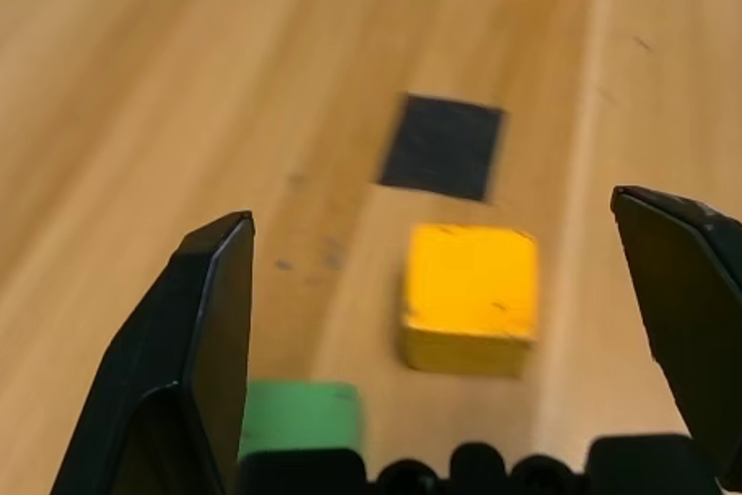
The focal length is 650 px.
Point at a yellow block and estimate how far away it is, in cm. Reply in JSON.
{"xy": [472, 300], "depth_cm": 20.6}
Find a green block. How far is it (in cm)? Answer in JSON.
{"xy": [300, 422], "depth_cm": 18.7}
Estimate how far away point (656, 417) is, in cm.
21.2
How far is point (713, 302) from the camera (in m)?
0.09
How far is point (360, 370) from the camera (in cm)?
23.3
